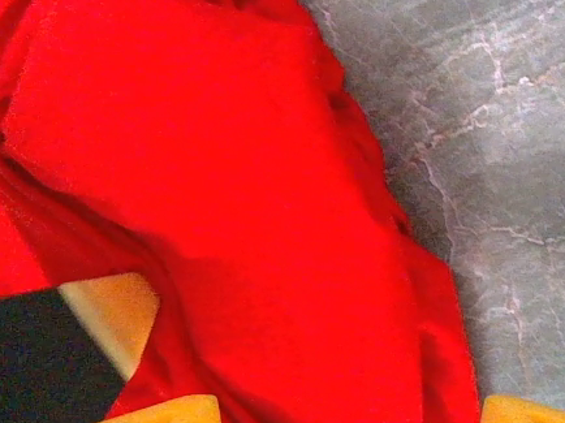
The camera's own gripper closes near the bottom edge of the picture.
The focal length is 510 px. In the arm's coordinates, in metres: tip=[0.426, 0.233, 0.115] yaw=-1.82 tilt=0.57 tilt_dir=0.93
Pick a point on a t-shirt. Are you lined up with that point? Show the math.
T-shirt: at (227, 219)
Where the gripper would land: (492, 274)
Offset right in the picture ≈ -0.065 m
Offset up in the picture ≈ 0.023 m
Picture right, in the arm's axes = (cos(yaw), sin(yaw)) = (cos(-1.82), sin(-1.82)) = (-0.247, -0.969)
Picture up, in the arm's axes = (-sin(yaw), cos(yaw)) = (0.969, -0.247)
Move = offset right * picture right + offset up * picture up = -0.065 * (-0.247, -0.969) + 0.023 * (0.969, -0.247) = (0.038, 0.057) m
Goal = tip + move = (0.426, 0.233) + (0.038, 0.057) = (0.464, 0.290) m
Distance to move = sqrt(0.038^2 + 0.057^2) = 0.069 m
Lined up (within 0.02 m)? 0.069 >= 0.02, so no
